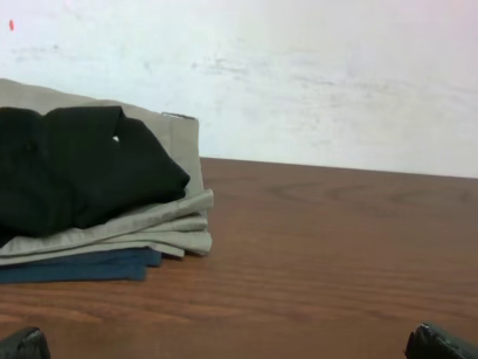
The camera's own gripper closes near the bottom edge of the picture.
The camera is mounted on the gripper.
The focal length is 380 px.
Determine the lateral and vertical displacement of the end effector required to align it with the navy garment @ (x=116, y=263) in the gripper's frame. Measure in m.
It's 0.105 m to the left and 0.127 m down in the gripper's frame.

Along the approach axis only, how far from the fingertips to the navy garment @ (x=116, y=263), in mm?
224 mm or so.

